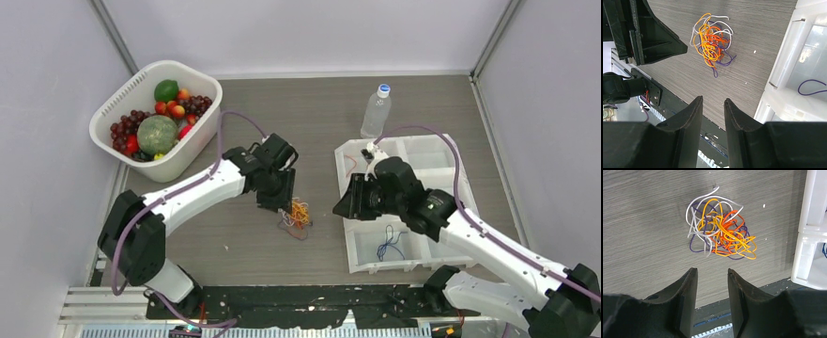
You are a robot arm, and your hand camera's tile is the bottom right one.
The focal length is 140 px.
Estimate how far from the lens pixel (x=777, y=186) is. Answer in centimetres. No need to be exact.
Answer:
20 cm.
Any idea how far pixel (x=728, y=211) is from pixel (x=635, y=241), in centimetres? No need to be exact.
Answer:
14 cm.
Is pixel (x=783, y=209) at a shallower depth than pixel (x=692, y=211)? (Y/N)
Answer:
N.
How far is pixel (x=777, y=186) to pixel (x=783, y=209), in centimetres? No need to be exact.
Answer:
4 cm.
